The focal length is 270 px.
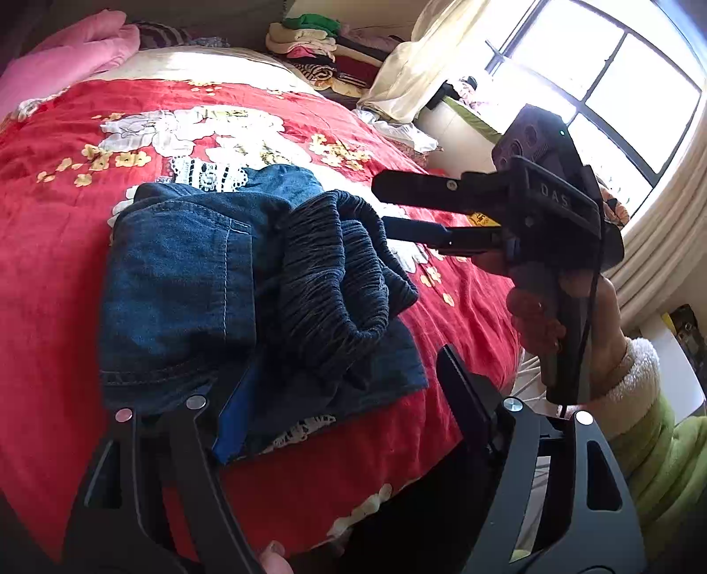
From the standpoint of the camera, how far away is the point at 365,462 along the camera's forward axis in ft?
0.490

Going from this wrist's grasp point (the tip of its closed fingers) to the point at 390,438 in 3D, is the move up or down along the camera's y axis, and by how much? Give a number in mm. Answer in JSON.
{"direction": "down", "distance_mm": 75}

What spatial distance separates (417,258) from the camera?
0.994 ft

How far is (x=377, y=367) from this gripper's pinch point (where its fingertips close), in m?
0.037

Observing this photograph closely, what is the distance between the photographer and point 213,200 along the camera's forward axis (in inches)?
5.46

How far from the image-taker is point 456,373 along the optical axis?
0.101 meters

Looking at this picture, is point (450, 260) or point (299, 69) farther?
point (299, 69)

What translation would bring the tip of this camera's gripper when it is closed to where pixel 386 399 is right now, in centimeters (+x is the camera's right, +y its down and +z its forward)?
(2.1, 3.6, 2.1)

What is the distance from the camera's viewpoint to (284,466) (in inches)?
4.82

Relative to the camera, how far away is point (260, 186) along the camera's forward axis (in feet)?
0.669

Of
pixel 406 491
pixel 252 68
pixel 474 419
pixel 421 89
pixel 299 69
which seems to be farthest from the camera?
pixel 421 89

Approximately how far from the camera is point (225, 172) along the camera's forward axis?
0.185m

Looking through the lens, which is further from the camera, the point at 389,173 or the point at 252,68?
the point at 252,68

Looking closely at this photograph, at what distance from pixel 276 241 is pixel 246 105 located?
43.1 centimetres

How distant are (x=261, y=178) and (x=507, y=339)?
0.329 meters

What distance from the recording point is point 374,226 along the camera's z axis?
16.3cm

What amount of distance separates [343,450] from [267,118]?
1.505ft

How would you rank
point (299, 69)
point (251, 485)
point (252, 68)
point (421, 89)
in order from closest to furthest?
point (251, 485) < point (252, 68) < point (299, 69) < point (421, 89)

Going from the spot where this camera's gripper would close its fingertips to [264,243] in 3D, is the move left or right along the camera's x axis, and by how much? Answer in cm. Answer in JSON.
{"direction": "left", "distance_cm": 4.9}

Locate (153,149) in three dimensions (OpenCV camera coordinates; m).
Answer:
(-0.220, -0.147, 0.213)

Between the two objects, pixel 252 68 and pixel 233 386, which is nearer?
pixel 233 386

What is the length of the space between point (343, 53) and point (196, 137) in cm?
165.2

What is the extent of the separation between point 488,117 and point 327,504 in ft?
6.988

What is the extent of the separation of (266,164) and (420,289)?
22.5 centimetres

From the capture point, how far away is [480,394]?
85 millimetres

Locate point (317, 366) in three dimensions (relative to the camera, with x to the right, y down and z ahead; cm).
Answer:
(-1.7, 4.1, 12.7)

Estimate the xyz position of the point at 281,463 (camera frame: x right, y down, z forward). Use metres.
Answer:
(-0.040, 0.101, 0.123)
